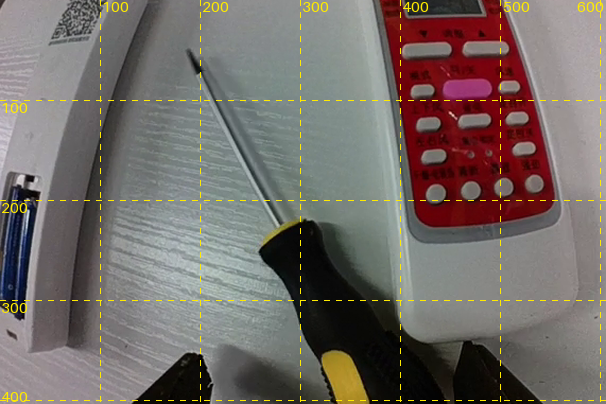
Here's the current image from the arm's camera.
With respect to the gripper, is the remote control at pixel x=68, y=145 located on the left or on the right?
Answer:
left
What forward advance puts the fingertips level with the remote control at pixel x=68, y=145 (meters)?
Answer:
0.038
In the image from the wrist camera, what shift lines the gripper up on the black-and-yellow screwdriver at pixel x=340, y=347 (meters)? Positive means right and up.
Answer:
[+0.003, +0.017]
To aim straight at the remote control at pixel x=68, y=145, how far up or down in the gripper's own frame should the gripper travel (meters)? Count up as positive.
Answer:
+0.056
